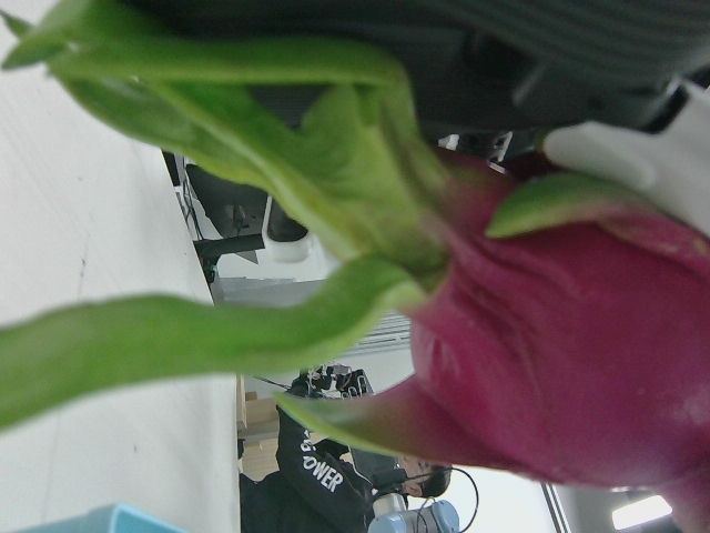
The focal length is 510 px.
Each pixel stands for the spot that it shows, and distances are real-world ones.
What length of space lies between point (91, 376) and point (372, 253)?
0.053 metres

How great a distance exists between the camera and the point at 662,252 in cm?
9.8

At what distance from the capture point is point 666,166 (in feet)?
0.293

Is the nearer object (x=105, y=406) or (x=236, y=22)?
(x=236, y=22)

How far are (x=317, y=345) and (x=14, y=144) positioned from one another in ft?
1.409

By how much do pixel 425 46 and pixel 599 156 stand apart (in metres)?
0.038

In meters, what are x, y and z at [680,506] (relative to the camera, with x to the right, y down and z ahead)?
(0.080, 0.060, 0.126)

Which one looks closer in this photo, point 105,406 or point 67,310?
point 67,310

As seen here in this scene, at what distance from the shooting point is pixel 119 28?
0.260ft

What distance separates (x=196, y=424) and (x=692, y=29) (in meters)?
1.050

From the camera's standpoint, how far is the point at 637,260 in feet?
0.328

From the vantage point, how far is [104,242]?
59.9 cm

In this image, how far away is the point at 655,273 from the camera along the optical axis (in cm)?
9.9

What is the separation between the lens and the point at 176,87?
3.35 inches

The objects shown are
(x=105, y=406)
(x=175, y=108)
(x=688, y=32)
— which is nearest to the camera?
(x=688, y=32)

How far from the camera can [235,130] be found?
3.47 inches

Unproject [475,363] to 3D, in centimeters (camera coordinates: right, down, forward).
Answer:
(2.6, 2.2, 11.1)

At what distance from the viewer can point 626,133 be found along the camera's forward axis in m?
0.089

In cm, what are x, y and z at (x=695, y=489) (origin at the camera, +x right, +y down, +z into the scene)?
(8.0, 5.3, 12.0)

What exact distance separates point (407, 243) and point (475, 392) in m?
0.040

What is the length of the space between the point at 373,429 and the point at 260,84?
86mm

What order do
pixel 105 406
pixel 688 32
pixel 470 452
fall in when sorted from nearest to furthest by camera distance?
pixel 688 32 < pixel 470 452 < pixel 105 406

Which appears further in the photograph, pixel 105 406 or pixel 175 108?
pixel 105 406
